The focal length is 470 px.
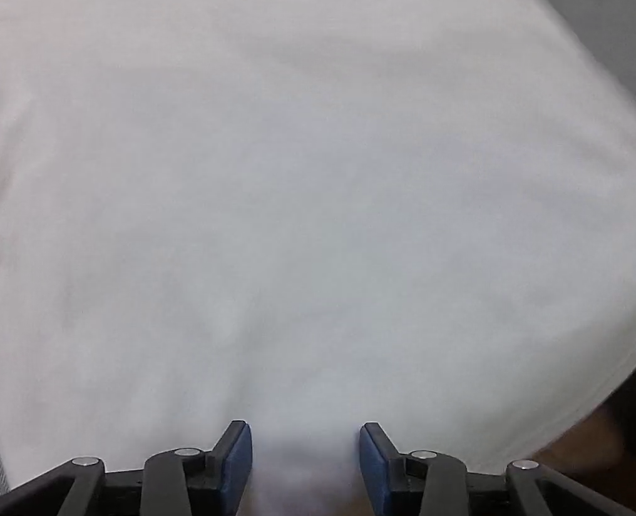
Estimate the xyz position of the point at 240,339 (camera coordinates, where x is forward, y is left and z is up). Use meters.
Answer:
(0.161, 0.027, -0.029)

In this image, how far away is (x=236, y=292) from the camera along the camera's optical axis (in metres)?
0.167

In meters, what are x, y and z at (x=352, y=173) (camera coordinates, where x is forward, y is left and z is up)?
(0.199, -0.015, 0.037)

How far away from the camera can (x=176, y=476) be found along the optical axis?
0.083 metres

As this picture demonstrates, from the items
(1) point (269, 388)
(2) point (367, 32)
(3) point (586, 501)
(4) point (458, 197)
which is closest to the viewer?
(3) point (586, 501)

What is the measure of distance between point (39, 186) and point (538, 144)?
0.249m

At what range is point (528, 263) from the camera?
7.81 inches

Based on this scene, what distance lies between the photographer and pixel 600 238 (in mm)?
218

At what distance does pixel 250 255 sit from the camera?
0.572ft

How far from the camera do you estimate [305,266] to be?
0.579 feet

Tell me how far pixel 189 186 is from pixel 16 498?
0.451 feet

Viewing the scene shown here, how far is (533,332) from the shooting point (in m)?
0.183

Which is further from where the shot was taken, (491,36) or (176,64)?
(491,36)

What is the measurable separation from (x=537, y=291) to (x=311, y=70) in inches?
5.89

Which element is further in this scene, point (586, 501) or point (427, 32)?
point (427, 32)

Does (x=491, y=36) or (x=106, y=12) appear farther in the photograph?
(x=491, y=36)

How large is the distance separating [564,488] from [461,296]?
0.112 meters

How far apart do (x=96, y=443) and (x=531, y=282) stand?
0.189 m

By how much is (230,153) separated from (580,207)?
0.182 metres

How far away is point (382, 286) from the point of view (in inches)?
7.05

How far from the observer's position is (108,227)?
169 millimetres

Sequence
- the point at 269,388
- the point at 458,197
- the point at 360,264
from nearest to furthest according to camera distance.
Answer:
the point at 269,388 → the point at 360,264 → the point at 458,197

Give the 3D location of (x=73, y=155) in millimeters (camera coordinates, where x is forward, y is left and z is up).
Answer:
(180, 105, 48)
